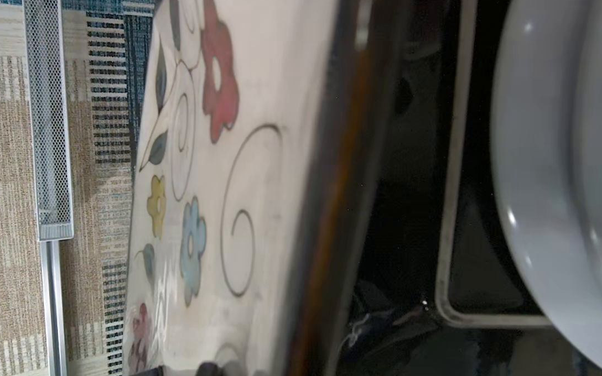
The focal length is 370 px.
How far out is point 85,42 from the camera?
592 mm

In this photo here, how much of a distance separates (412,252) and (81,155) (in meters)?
0.657

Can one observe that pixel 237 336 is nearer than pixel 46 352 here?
Yes

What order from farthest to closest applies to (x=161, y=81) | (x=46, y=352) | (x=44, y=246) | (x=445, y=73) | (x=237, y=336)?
(x=46, y=352) → (x=44, y=246) → (x=161, y=81) → (x=445, y=73) → (x=237, y=336)

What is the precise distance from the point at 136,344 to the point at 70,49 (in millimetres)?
559

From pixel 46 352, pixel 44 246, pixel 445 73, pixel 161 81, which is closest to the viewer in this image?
pixel 445 73

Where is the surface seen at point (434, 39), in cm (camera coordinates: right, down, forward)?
(4.0, -4.3, 12.0)

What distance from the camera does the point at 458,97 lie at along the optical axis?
0.399 feet

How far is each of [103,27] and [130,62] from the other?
6.9cm

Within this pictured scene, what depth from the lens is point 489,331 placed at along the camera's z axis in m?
0.144

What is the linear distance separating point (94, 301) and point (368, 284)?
713mm

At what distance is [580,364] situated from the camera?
158 millimetres

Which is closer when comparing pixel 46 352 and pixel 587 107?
pixel 587 107

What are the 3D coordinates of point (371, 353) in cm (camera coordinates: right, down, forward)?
(2.5, 5.8, 14.9)

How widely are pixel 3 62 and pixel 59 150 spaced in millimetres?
160

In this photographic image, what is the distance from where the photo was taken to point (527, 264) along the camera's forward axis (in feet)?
0.416

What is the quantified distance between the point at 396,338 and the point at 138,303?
0.163m

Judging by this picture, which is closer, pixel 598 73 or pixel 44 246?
pixel 598 73

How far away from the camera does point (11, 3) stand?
0.531 metres

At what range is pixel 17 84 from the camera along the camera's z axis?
0.554m

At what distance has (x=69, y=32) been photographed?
22.69 inches

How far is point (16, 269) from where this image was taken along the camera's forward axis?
1.978 feet

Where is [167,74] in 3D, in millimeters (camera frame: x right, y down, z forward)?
(-71, -56, 188)
